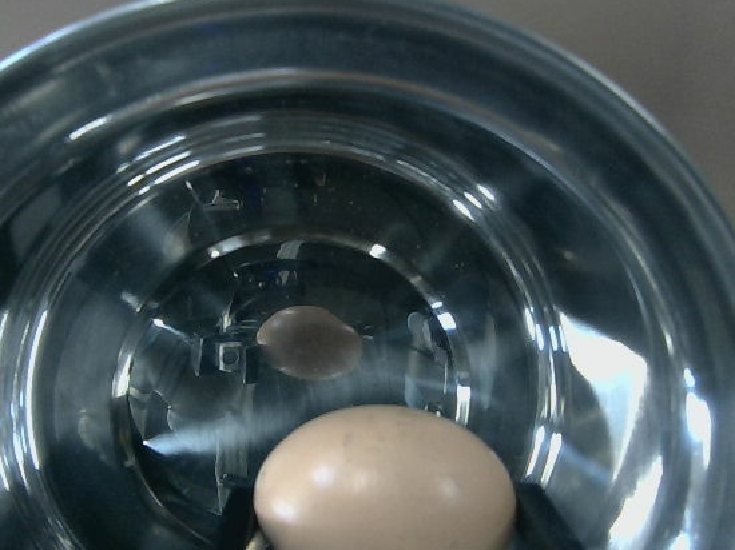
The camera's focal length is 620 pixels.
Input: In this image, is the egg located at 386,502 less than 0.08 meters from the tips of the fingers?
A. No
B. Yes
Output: B. Yes
